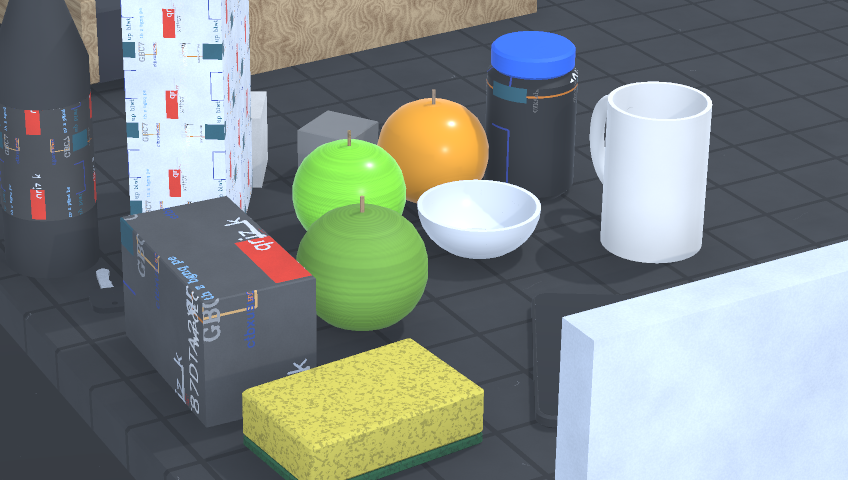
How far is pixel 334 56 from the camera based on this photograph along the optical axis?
177.1 cm

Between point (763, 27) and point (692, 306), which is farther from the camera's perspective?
point (763, 27)

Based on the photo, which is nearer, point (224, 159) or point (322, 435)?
point (322, 435)

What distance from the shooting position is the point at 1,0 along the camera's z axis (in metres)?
1.776

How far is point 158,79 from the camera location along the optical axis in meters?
1.339

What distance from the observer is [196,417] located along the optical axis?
1.260m

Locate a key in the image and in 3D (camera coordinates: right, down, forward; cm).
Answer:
(106, 295), at (-19.7, 3.4, 138.5)

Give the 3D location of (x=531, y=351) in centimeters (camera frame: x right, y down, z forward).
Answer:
(6.4, 6.7, 133.6)

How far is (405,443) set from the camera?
1.204 metres

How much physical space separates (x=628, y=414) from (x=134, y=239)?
561mm

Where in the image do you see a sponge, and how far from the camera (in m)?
[363,415], 1.197 m

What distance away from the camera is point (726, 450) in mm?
826

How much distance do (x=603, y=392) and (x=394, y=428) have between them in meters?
0.423

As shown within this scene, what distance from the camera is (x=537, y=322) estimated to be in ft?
4.435

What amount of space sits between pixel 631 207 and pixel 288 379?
0.306 m

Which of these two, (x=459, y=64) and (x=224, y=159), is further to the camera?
(x=459, y=64)

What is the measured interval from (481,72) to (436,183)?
0.913 ft

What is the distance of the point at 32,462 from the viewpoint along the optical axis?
2913mm

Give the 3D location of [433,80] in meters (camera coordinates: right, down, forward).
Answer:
(0.007, -0.124, 1.728)
